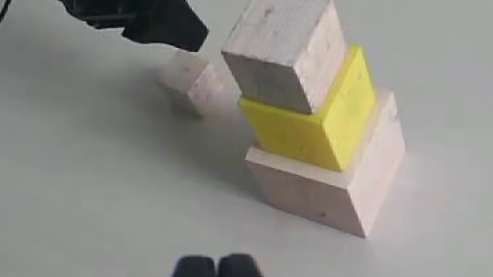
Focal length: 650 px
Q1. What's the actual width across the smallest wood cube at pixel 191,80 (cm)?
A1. That'd be about 5.2 centimetres.

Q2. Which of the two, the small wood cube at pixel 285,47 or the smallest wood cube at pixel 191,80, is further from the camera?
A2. The smallest wood cube is further.

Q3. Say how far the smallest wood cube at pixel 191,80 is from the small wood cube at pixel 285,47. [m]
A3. Around 0.234 metres.

